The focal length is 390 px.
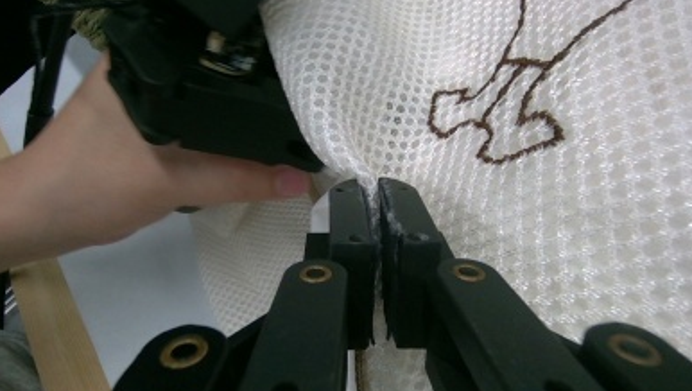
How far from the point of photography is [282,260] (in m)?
0.210

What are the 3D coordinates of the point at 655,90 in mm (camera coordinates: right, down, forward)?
(110, -37, 138)

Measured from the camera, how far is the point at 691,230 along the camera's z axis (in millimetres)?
99

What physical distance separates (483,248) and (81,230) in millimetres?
168

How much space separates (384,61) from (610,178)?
0.324 feet

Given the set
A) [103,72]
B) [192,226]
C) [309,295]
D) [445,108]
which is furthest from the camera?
[192,226]

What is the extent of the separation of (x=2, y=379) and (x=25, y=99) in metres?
0.297

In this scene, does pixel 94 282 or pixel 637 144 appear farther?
pixel 94 282

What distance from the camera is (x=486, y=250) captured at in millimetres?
133

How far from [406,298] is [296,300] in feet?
0.084

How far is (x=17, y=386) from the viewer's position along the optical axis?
0.879 feet

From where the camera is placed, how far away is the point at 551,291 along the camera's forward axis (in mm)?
115

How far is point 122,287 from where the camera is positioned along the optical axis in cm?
25.9

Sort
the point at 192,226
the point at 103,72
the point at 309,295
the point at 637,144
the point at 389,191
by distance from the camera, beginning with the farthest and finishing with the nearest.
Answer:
the point at 192,226 > the point at 103,72 > the point at 637,144 > the point at 389,191 > the point at 309,295

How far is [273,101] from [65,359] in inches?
10.12

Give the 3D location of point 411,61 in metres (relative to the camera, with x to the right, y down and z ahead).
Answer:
(0.031, -0.063, 0.185)

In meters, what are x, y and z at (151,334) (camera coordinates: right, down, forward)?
(-0.118, 0.084, 0.234)

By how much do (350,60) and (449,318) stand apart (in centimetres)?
11.7

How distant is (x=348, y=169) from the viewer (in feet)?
0.399

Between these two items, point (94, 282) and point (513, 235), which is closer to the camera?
point (513, 235)

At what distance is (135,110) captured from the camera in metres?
0.132

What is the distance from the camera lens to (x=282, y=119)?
0.136 meters

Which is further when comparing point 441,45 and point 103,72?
point 441,45
